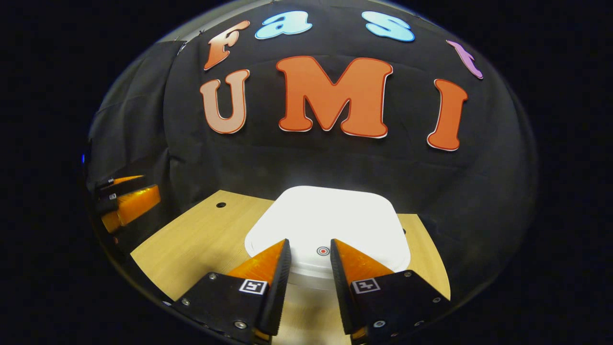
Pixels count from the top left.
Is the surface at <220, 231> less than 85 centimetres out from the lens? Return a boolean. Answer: true
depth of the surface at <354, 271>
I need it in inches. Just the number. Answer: 3.3
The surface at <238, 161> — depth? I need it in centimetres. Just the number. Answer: 63.6
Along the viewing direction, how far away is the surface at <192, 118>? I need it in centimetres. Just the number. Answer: 56.4
